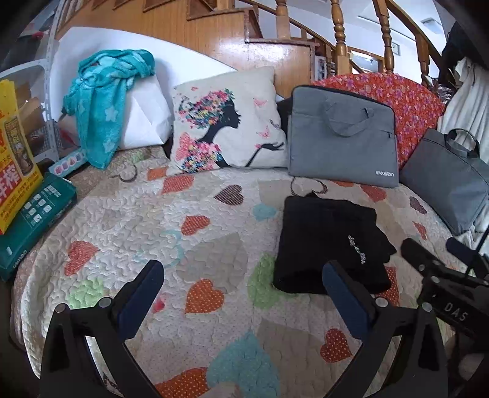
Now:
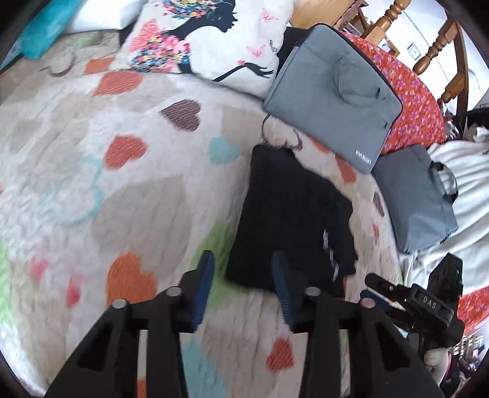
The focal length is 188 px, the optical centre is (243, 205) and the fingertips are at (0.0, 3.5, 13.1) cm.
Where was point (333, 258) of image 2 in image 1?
[359, 251]
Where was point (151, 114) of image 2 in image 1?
[208, 200]
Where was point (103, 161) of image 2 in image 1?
[180, 231]
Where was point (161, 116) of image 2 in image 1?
[216, 200]
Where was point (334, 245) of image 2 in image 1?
[360, 243]
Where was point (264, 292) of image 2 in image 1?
[310, 294]
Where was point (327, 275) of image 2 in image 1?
[354, 263]
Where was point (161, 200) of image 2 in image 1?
[225, 248]
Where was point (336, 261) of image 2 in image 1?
[362, 252]
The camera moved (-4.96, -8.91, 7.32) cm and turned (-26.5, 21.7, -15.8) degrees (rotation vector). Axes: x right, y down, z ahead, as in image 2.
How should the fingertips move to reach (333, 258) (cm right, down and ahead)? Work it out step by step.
Same point in image 1: (359, 251)
Lens distortion: too large to triangulate
Depth ≈ 20.4 cm
Right of the camera ≈ 11.0 cm
Down from the camera ≈ 6.4 cm
From the fingertips = (right, down, depth) - fingertips = (11.0, 6.4, 20.4) - (0.0, 3.5, 13.1) = (11.0, 2.9, 7.3) cm
Between the fingers? no
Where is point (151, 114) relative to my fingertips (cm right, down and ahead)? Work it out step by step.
Same point in image 1: (208, 200)
Lens distortion: too large to triangulate
Depth ≈ 25.2 cm
Right of the camera ≈ -14.8 cm
Down from the camera ≈ -14.6 cm
From the fingertips = (right, down, depth) - fingertips = (-14.8, -14.6, 25.2) - (0.0, 3.5, 13.1) = (-14.8, -18.1, 12.1) cm
Between the fingers? no
